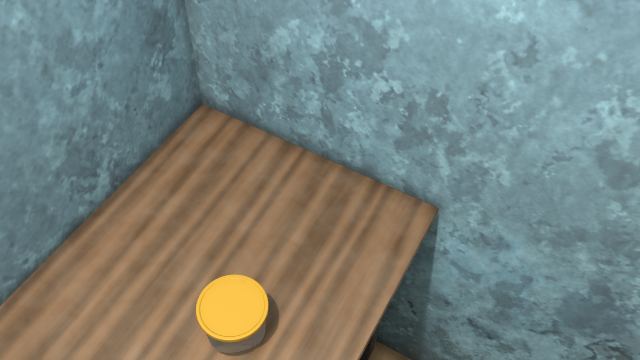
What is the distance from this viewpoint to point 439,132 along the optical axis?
1036 millimetres

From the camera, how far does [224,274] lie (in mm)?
1063

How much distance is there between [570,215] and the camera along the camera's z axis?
101.6cm

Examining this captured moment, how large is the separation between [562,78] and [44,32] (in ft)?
2.485

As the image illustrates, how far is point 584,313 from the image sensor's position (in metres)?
1.179

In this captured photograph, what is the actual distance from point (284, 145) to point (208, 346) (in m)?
0.466

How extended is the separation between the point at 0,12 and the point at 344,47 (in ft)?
1.707

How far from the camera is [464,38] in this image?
878mm

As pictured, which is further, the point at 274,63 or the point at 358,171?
the point at 358,171

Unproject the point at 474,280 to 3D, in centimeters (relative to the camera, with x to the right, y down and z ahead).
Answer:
(33.9, 22.1, 129.0)

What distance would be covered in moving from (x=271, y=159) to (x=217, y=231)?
0.206 meters

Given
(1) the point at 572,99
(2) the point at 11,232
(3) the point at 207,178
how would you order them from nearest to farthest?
(1) the point at 572,99, (2) the point at 11,232, (3) the point at 207,178

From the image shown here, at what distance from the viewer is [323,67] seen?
1.069 metres

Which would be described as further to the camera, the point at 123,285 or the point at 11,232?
the point at 123,285

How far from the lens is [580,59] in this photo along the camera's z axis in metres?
0.808

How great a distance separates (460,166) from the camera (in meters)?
1.068

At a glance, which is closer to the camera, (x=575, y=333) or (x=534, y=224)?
(x=534, y=224)

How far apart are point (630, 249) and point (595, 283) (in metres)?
0.127

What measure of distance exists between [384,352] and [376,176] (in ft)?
2.414

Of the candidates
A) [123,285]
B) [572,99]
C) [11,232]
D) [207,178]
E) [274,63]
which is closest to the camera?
[572,99]

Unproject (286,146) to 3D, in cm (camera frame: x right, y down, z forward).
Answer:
(-7.2, -7.2, 126.2)

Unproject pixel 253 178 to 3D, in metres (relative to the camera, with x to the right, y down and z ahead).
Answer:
(-0.136, -0.003, 1.204)

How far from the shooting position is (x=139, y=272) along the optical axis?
41.73 inches
